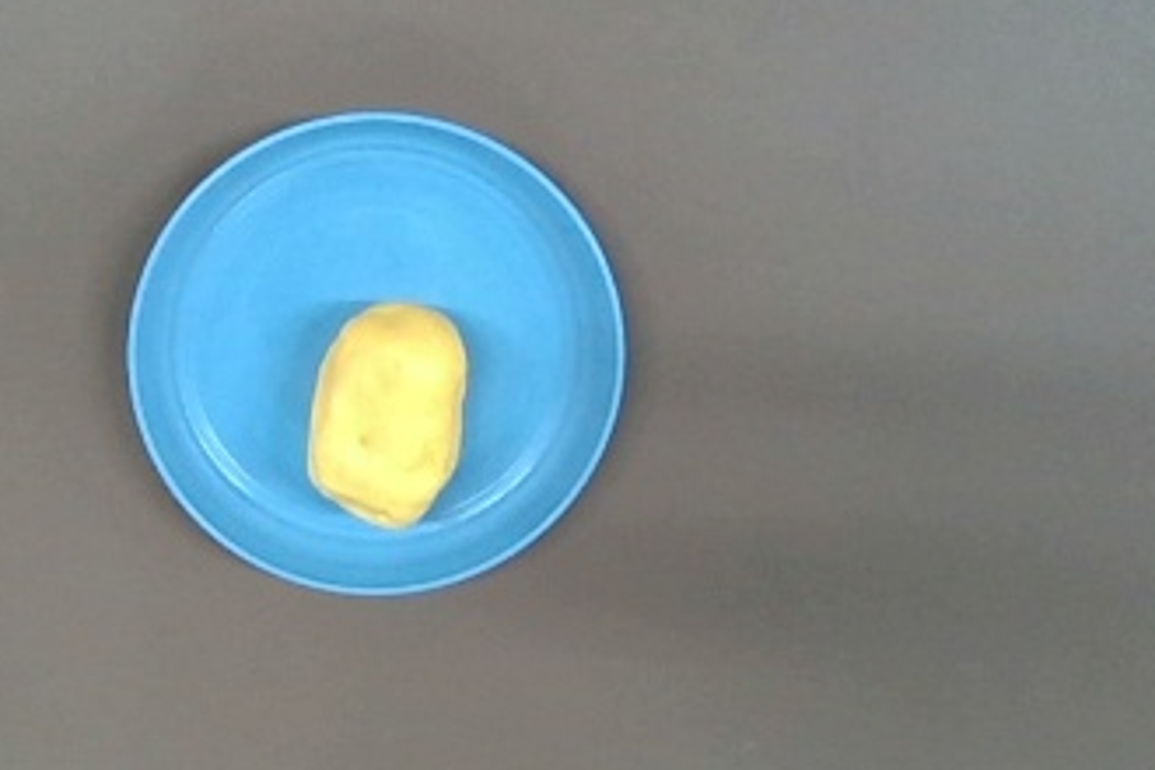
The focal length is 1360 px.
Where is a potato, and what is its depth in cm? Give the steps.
Location: (386, 411)
Endpoints: (380, 522), (395, 305)
Span in the image = √((395 - 380)² + (522 - 305)²) = 218 px
Actual span ≈ 8.4 cm
Distance = focal length × actual span / span in the image = 1360 × 8.4 / 218 = 52.4 cm
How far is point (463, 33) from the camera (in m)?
0.536
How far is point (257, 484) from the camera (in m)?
0.567
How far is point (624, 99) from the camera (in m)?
0.542
